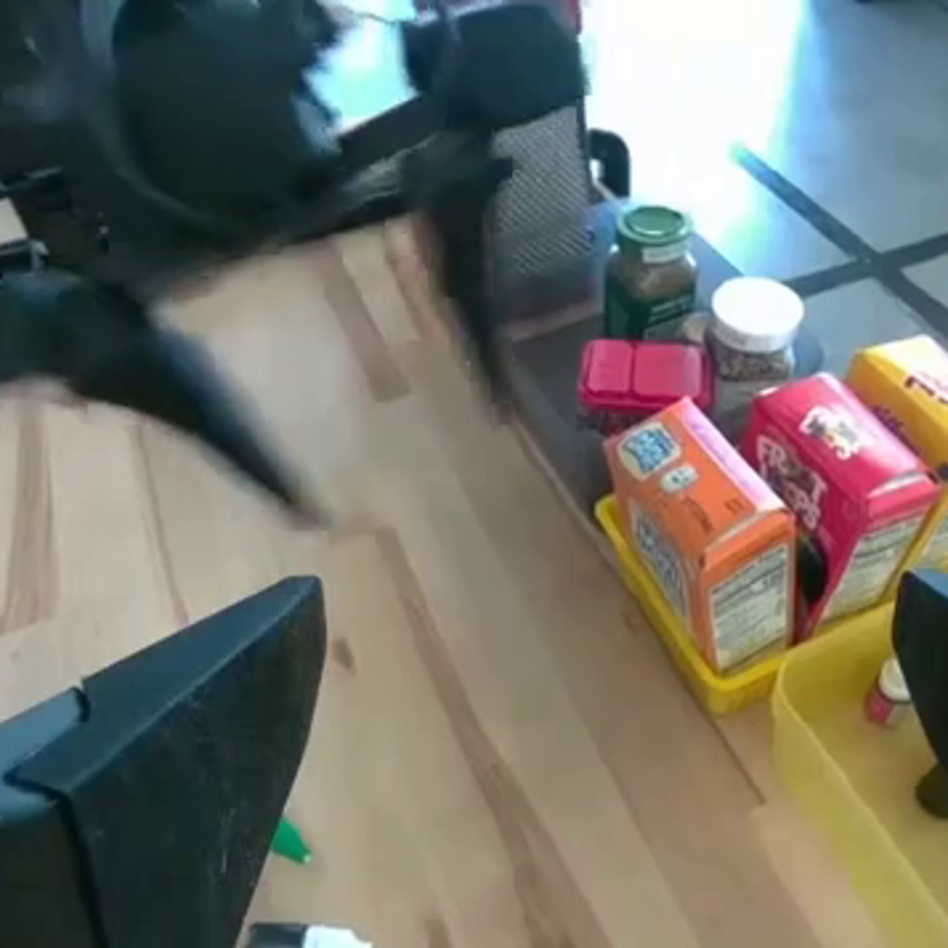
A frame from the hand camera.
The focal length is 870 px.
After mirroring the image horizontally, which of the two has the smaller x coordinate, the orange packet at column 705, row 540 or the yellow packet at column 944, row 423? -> The yellow packet
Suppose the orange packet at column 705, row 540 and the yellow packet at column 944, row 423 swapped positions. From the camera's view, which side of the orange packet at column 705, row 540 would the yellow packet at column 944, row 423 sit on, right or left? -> Left
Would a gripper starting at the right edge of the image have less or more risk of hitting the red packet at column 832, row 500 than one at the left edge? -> More
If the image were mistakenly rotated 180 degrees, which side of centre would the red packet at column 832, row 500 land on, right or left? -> Left
